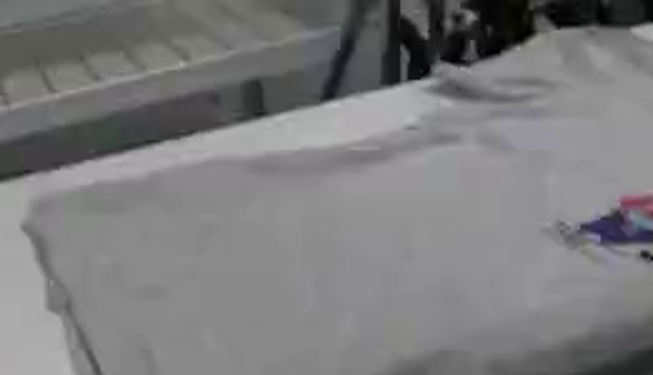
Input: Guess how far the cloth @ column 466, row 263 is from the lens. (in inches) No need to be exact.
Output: 18 in.
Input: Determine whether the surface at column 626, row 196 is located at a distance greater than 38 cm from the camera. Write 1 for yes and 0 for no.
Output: 1
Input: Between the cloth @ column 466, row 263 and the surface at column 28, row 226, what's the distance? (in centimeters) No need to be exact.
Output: 27 cm.
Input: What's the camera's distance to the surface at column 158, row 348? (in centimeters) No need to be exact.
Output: 39 cm.
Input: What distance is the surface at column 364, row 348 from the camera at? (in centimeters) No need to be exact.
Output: 39 cm.
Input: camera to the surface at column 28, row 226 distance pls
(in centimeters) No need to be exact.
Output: 51 cm.
